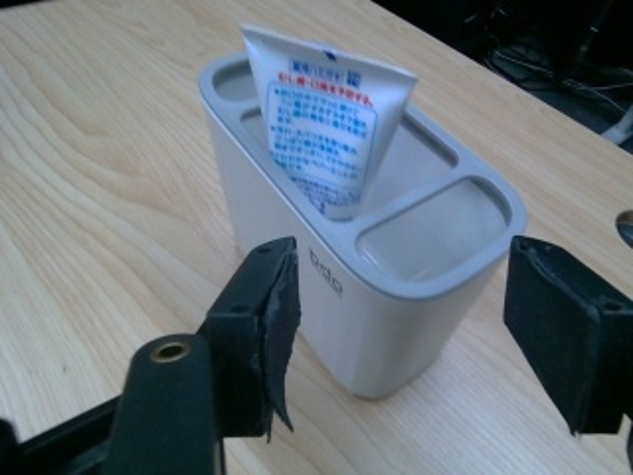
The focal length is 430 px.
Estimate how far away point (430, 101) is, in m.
0.402
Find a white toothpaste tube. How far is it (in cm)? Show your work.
Position in the image: (335, 94)
Endpoints: (293, 181), (330, 49)
Size in the image = sqrt((330 - 293)**2 + (181 - 49)**2) = 137 px
Actual size ~ 4.9 cm
Depth = focal length * actual size / size in the image = 430 * 4.9 / 137 = 15.4 cm
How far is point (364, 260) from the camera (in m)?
0.141
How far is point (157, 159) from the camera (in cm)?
31.2
